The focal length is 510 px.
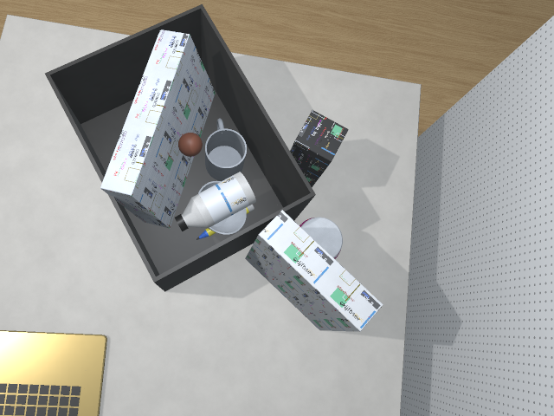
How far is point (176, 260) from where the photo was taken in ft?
3.350

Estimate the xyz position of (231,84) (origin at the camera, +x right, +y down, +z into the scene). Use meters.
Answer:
(-0.087, -0.235, 0.973)

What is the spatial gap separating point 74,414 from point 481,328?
30.69 inches

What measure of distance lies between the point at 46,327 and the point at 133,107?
46.4 cm

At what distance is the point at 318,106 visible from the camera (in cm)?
114.2

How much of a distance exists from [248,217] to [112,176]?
34.2 cm

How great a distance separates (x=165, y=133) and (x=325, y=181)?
39.1 cm

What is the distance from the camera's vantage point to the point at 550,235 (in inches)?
33.18

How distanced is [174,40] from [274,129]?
0.736 feet

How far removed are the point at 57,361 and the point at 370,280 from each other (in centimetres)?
63.0

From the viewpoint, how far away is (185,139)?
88.6cm

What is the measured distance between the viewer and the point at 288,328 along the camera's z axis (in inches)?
40.32

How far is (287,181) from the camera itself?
951 mm

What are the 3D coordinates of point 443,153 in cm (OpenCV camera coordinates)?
(41.6, -13.5, 130.6)

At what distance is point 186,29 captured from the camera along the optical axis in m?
0.949

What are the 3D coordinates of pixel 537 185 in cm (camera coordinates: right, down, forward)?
(44.3, -3.8, 89.8)

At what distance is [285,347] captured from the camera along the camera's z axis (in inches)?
39.95

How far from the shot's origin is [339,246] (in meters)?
0.931
